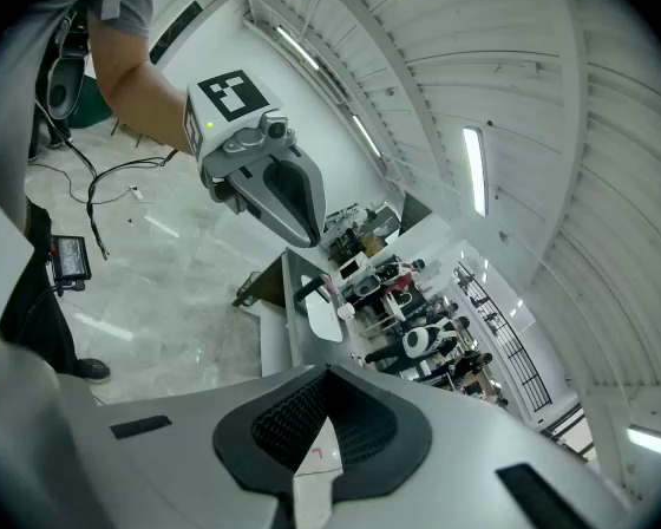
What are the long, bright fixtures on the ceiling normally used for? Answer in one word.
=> Lighting
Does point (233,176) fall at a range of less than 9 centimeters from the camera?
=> No.
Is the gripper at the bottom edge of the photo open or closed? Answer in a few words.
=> It looks closed on something white
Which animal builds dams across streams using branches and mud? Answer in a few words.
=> The beaver
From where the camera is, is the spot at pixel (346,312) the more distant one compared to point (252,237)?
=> No.
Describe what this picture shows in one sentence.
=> A tilted wide-angle view from a gripper shows a person's arm by another grey gripper with a black-and-white marker, in a large white room with a pale shiny floor and people around cluttered tables in the background.
